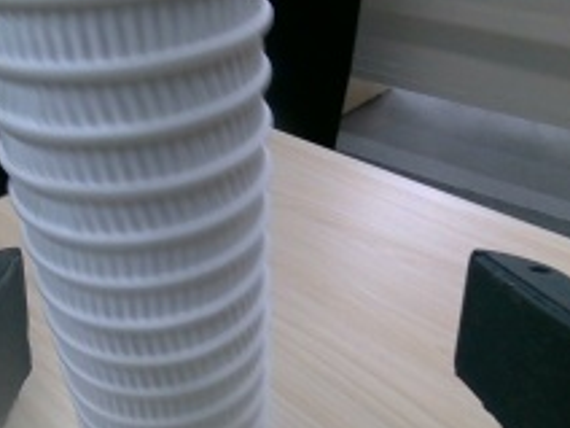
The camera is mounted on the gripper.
| the surface at (95, 103) compared to the surface at (219, 321), nearer | the surface at (95, 103) |
| the surface at (125, 289) camera range | 15.7 centimeters |
| the surface at (358, 125) depth (from camera) | 225.5 centimeters |
| the surface at (334, 189) camera range | 57.1 centimeters |
| more distant of the surface at (229, 310) / the surface at (100, 55) | the surface at (229, 310) |
